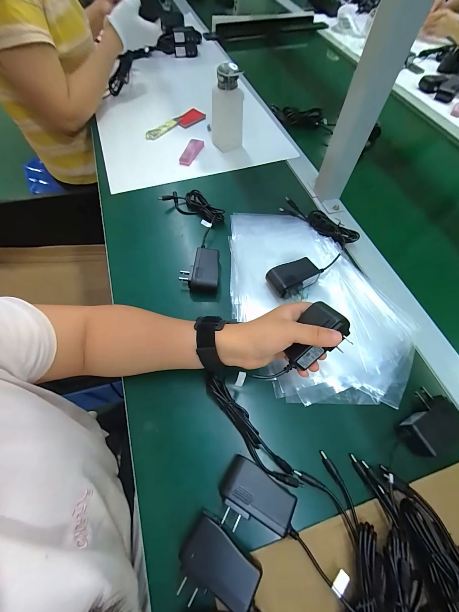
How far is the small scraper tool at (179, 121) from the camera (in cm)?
60.2
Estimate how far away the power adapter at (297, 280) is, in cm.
38.3
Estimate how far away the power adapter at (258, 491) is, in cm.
26.8
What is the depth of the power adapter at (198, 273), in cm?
39.7
